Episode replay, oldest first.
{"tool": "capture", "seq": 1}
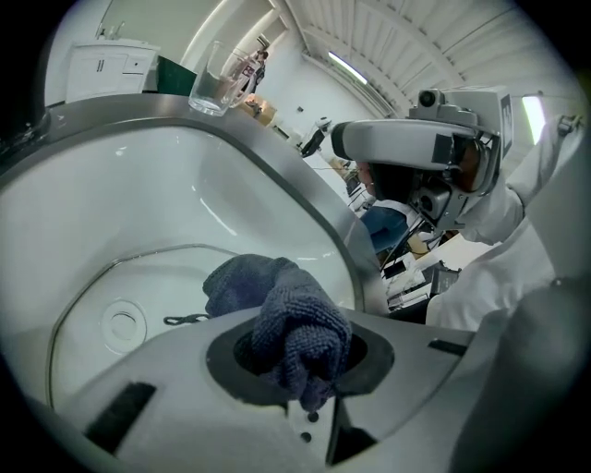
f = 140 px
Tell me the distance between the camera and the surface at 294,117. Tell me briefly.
Approximately 374.7 cm.

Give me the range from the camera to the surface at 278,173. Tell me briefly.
Maybe 18.9 cm.

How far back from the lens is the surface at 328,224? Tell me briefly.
Looks like 21.2 cm.

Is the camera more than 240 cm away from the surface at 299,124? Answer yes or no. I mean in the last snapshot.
Yes

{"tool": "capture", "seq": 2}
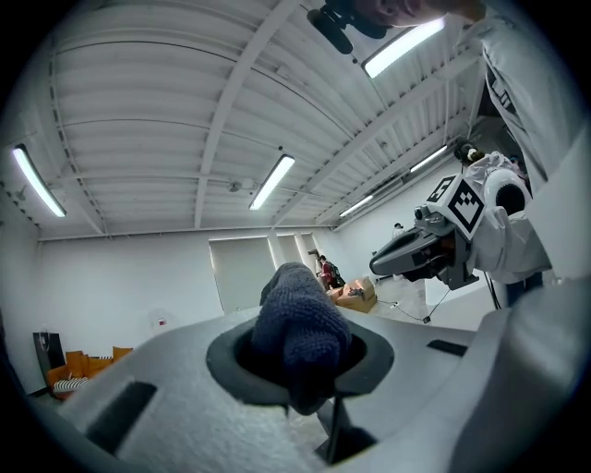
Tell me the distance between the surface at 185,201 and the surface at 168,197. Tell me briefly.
It comes to 29.0 cm.

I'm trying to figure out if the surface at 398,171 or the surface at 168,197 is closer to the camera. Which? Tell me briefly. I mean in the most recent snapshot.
the surface at 168,197

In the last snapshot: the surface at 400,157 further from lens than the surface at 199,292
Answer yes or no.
Yes

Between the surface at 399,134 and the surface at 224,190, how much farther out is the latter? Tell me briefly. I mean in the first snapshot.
The gap is 12.7 cm.

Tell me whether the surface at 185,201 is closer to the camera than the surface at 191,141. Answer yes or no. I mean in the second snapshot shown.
No

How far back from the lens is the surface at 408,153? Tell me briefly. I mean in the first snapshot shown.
6.6 cm, roughly.

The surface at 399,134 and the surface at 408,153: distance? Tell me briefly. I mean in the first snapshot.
Roughly 1.4 cm.

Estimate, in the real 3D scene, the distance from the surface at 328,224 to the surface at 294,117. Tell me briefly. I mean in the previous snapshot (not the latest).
~521.3 cm

